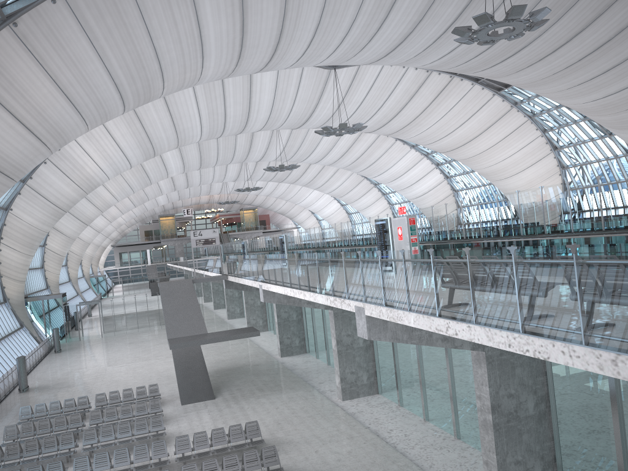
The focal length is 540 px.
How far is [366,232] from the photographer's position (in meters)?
26.4

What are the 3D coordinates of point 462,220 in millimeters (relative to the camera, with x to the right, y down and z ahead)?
(5044, -512, 18522)

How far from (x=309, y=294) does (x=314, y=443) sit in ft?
17.7

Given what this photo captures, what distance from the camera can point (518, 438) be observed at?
481 inches

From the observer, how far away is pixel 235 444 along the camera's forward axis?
58.1ft

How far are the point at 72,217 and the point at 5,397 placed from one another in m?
31.8

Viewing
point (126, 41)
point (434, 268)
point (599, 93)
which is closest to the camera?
point (434, 268)

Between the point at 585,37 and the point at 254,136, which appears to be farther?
the point at 254,136

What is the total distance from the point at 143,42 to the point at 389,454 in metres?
18.8

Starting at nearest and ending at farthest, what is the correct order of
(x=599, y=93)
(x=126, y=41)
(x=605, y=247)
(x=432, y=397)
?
1. (x=605, y=247)
2. (x=432, y=397)
3. (x=126, y=41)
4. (x=599, y=93)

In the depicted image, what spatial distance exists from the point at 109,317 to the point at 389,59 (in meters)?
31.3

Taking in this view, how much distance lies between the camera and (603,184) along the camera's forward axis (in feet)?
42.0

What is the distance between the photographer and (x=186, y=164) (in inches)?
2419

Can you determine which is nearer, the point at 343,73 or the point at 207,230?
the point at 207,230

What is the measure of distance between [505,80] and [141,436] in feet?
108

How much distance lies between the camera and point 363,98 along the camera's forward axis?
150ft

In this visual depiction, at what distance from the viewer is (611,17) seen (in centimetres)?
2987

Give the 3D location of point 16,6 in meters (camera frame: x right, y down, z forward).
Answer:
(-10.33, -7.96, 18.91)

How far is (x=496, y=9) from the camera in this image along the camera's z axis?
28585 mm

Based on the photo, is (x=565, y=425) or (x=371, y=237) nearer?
(x=565, y=425)

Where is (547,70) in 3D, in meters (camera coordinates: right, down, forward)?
(14.92, -10.50, 34.68)

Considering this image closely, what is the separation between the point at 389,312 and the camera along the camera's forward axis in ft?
33.1

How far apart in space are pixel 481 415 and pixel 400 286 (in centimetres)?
491
